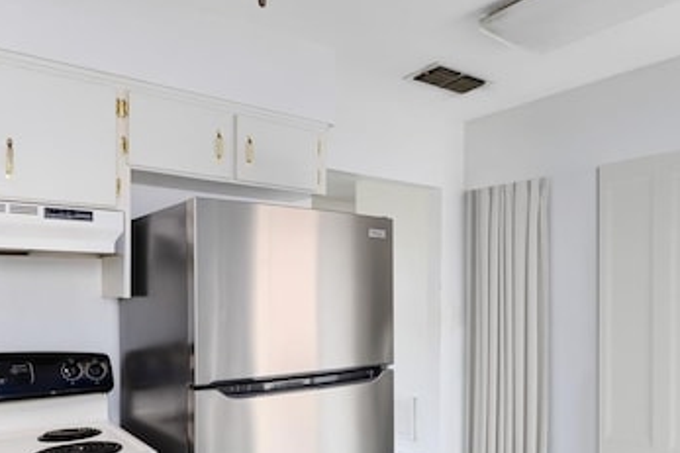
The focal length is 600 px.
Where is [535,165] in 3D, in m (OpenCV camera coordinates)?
(1.15, -0.35, 3.49)

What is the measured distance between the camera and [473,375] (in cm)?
369

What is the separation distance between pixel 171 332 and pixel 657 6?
2.06 metres

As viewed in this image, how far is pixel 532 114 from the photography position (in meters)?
3.55

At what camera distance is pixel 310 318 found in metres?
2.15

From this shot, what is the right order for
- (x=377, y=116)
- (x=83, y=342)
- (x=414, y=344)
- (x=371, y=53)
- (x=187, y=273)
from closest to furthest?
(x=187, y=273)
(x=83, y=342)
(x=371, y=53)
(x=377, y=116)
(x=414, y=344)

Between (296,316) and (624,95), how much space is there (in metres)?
2.13

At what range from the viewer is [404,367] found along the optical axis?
5360 millimetres

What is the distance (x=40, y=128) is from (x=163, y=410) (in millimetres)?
1029

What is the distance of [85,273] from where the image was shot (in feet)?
8.10

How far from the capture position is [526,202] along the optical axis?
346 cm

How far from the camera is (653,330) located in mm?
2769

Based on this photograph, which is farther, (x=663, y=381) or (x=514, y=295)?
(x=514, y=295)

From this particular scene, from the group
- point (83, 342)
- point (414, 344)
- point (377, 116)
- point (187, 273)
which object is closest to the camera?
point (187, 273)

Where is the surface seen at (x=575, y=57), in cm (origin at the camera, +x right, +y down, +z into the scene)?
(115, -81, 295)

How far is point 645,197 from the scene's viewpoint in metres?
2.88

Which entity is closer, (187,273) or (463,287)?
(187,273)

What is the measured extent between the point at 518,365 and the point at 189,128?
2207 mm

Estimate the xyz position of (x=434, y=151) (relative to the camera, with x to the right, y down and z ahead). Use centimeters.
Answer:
(61, -46, 384)

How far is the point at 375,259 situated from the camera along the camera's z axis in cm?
235

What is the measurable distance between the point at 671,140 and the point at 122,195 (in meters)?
2.48

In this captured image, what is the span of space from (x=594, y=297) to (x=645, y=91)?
1.07 metres
